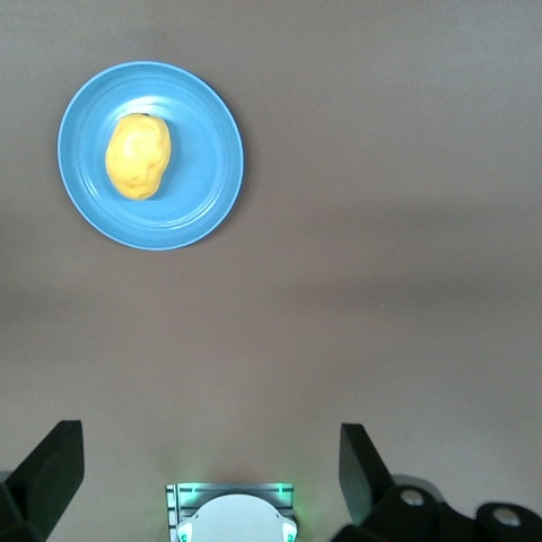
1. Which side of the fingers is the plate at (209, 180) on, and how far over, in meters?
left: 0.026 m
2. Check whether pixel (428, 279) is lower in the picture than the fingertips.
no
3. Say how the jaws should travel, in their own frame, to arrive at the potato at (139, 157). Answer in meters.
left: 0.093 m, up: 0.143 m, forward: 0.298 m
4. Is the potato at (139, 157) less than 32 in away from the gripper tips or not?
yes
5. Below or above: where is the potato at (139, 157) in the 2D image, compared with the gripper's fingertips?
above
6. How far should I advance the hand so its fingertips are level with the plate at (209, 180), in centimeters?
about 35.1 cm
